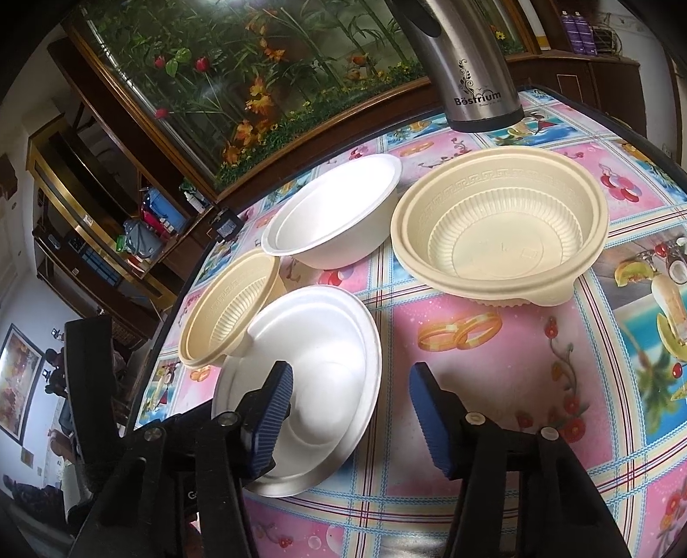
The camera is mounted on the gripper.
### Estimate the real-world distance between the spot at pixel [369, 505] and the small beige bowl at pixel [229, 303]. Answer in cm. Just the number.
26.6

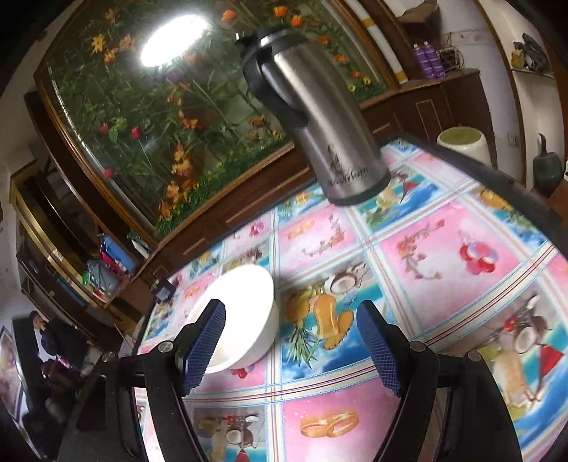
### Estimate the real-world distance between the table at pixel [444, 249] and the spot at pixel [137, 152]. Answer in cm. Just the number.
148.2

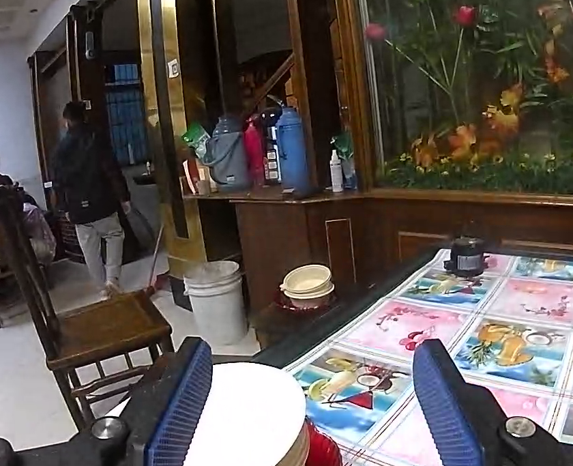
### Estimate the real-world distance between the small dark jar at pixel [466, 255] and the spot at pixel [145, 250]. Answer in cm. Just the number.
384.1

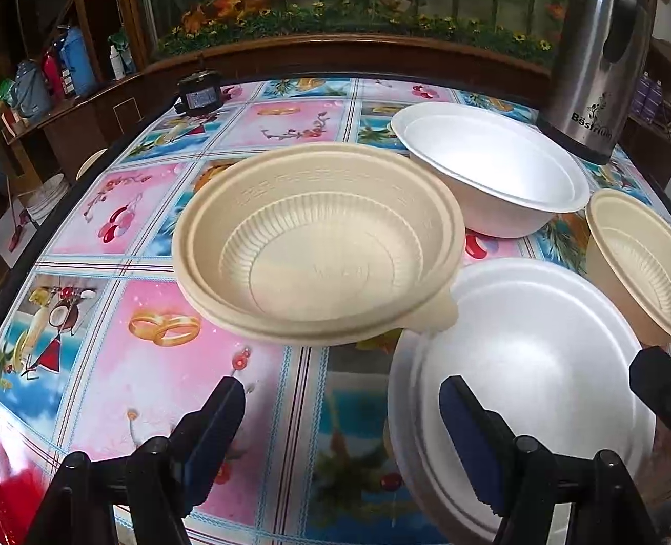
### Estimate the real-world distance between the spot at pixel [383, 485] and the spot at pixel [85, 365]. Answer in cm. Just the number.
19.0

